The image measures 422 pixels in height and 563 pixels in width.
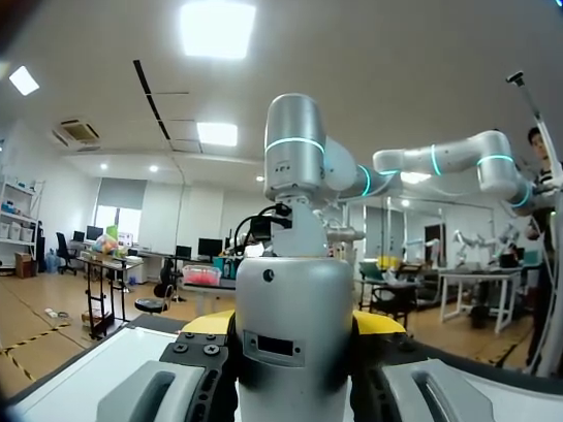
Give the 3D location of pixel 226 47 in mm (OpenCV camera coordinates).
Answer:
(-504, -1423, 1472)

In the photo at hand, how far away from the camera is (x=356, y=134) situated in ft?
9.288

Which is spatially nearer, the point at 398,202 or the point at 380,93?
the point at 380,93

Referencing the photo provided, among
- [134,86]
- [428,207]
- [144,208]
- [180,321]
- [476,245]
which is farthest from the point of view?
[428,207]

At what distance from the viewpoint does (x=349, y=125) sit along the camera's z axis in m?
2.657

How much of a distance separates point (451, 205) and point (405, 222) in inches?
61.06

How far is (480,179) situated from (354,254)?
1777 millimetres

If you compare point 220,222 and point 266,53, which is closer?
point 266,53

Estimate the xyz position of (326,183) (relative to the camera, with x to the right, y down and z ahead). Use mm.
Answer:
(85, -53, 403)

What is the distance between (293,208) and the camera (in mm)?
299

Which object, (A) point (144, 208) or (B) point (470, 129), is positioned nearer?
(B) point (470, 129)

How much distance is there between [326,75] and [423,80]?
1009mm

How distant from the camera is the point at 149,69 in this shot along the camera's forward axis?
5.303 ft

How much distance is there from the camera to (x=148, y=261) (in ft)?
14.531

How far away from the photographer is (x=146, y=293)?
3302mm

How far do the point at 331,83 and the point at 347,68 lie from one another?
0.270 m

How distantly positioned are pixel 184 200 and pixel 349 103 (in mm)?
3964

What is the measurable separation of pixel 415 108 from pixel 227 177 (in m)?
3.771

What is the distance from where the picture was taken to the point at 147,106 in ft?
7.298

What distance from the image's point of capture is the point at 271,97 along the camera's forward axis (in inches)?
89.24

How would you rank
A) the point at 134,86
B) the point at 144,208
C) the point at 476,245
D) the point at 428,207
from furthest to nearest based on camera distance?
1. the point at 428,207
2. the point at 144,208
3. the point at 476,245
4. the point at 134,86

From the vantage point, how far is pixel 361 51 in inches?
57.37

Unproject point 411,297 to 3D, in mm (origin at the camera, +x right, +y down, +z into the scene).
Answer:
(1386, 928, 1911)
